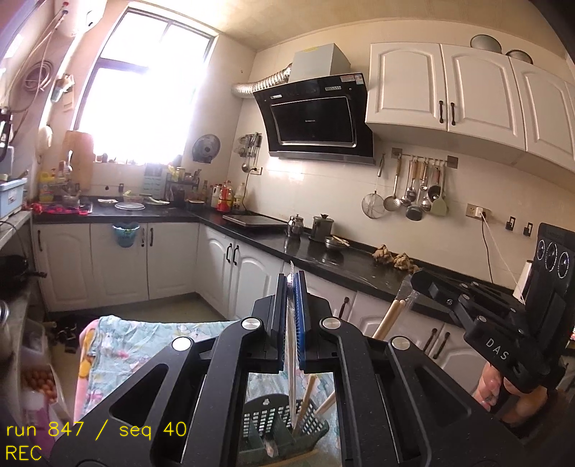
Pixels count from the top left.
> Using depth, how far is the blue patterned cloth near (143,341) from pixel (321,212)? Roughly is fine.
135 centimetres
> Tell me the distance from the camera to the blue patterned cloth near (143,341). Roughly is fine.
47 centimetres
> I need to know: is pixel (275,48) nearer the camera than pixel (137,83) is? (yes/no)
no
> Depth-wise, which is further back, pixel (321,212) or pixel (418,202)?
pixel (321,212)
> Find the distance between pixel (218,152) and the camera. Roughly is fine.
207 centimetres
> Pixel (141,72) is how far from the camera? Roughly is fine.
130 centimetres
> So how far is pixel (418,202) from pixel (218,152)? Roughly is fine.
185 centimetres
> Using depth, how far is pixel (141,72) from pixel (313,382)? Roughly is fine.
240 centimetres
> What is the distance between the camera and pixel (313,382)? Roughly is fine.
31 centimetres
